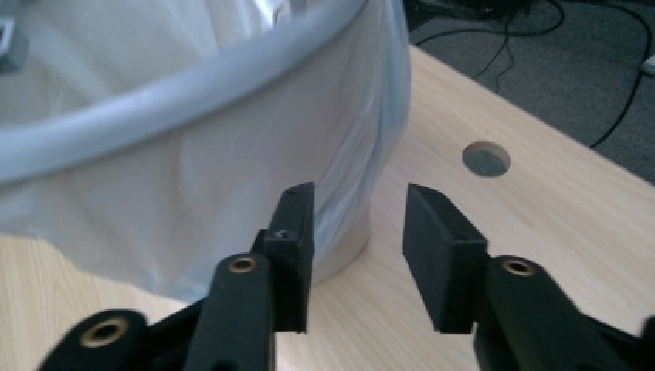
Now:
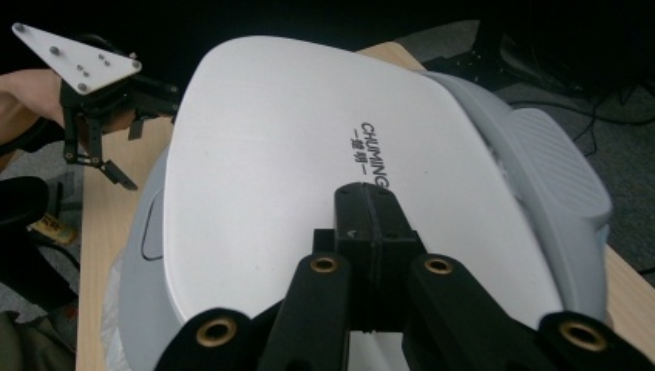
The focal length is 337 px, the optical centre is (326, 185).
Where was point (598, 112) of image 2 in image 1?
[510, 28]
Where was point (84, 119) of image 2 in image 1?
out of view
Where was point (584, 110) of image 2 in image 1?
[498, 30]
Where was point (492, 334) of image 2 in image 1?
on the gripper
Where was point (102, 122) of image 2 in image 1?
out of view
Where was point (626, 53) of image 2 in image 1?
out of view
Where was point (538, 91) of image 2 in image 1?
[454, 21]
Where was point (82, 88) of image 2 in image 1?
out of view
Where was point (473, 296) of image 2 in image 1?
on the gripper
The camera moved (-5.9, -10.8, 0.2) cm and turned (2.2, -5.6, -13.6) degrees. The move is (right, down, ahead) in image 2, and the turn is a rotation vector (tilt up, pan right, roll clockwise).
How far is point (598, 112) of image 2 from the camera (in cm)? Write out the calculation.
Same point in image 1: (510, 28)
Lens distortion: small
Corrected for the turn = (510, 28) rotated by (-2.2, 5.6, 13.6) degrees = (585, 87)
Disparity in y = 87 - 112 = -25 px
Pixels from centre = 87 - 185 = -98 px
Depth = (focal length * move down - pixels from centre * move ahead) / disparity = (337 * (-10.8) - (-98) * 0.2) / (-25) = (-3639.6 - (-19.6)) / (-25) = -3620 / (-25) = 144.8 cm
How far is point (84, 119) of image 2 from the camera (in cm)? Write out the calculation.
Same point in image 1: out of view, so can't triangulate
Depth: about 35.1 cm
